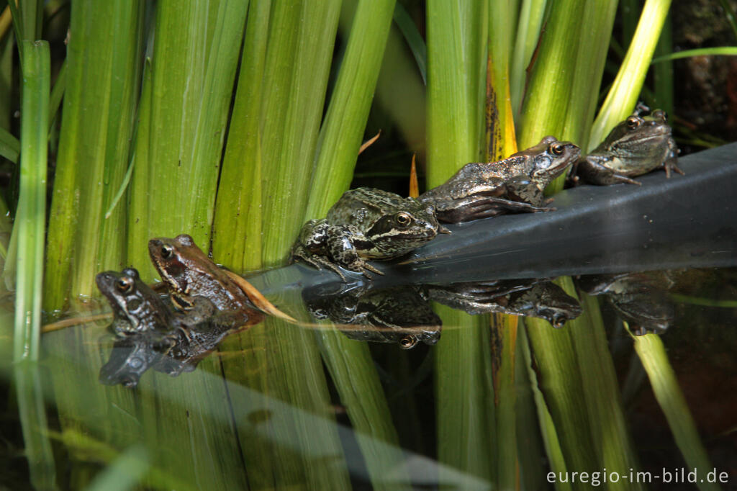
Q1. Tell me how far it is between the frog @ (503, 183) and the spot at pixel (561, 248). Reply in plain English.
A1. Looks like 4.4 centimeters.

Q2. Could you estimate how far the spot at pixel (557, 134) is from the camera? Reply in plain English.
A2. It's roughly 44.5 centimeters from the lens.

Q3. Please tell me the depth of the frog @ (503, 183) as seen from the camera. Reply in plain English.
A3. 41.7 centimeters, roughly.

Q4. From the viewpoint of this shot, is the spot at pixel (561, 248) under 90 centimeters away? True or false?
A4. true

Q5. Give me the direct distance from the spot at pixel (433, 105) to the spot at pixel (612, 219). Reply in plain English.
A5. ~10.9 centimeters

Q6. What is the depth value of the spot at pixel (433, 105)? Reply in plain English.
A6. Approximately 41.1 centimeters.

